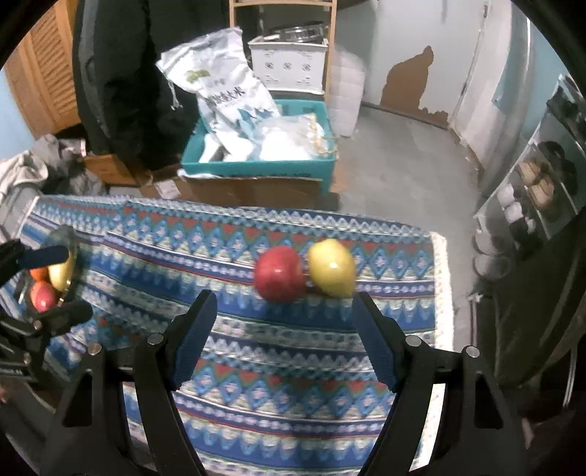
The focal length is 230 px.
Prompt: Quick check: width of the apple located at <279, 278>, in cm?
Response: About 6.0 cm.

